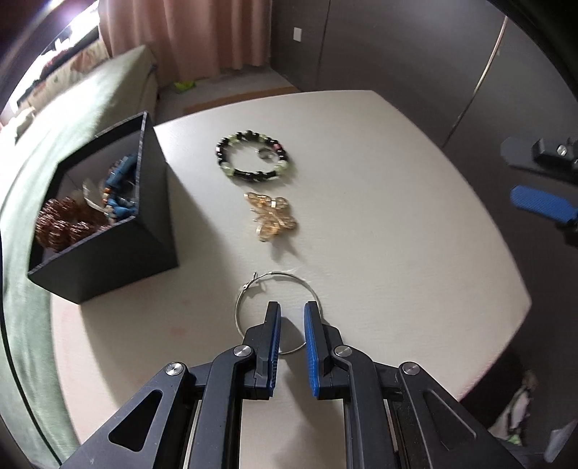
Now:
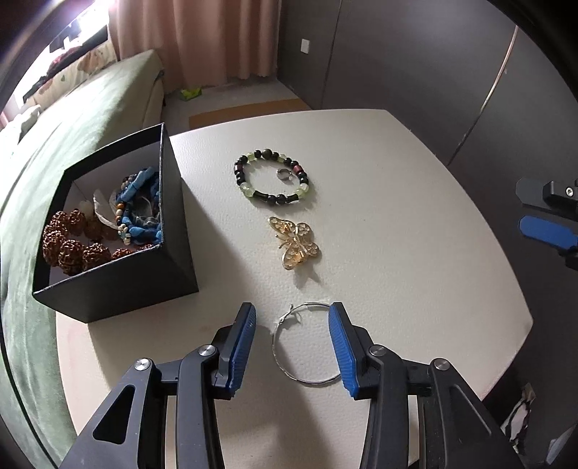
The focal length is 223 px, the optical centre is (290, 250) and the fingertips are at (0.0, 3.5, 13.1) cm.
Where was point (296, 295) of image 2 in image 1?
[272, 267]
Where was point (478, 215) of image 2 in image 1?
[471, 192]
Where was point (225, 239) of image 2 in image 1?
[205, 216]
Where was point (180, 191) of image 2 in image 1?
[164, 174]
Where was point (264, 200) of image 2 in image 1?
[244, 177]
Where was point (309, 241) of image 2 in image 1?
[286, 214]
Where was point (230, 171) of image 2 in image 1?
[213, 154]
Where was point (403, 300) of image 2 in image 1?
[387, 272]
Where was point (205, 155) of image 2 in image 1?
[191, 140]
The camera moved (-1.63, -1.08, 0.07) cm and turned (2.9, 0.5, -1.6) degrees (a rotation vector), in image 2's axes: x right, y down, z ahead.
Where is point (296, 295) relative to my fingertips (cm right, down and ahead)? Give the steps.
Match in image 1: (272, 267)
Lens distortion: small
With the camera's turn undone = (272, 267) rotated by (-2.9, -0.5, 1.6) degrees = (269, 278)
Parallax in x = 269 - 296 = -27 px
Pixels from centre = 269 - 290 = -21 px
Depth = (focal length * move right - pixels from centre * move ahead) / parallax = (223 * (-1.63) - (-21) * 0.07) / (-27) = (-363.49 - (-1.47)) / (-27) = -362.02 / (-27) = 13.4 cm
Right of the camera = (x - centre x) * depth / focal length = (296 - 290) * 13.4 / 223 = 0.4 cm
Down from the camera = (y - centre y) * depth / focal length = (295 - 250) * 13.4 / 223 = 2.7 cm
Offset = (right, down, depth) - fingertips = (0.4, 2.7, 13.4) - (0.0, 3.5, 13.1) = (0.4, -0.8, 0.3) cm
Between the fingers? maybe
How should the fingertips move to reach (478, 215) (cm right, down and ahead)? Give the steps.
Match in image 1: (471, 192)
Lens distortion: too large to triangulate
Estimated depth ≈ 18.4 cm
Right of the camera ≈ 21.3 cm
Down from the camera ≈ -4.0 cm
Offset = (right, down, depth) - fingertips = (21.3, -4.0, 18.4) - (0.0, 3.5, 13.1) = (21.3, -7.5, 5.3) cm
Between the fingers? no
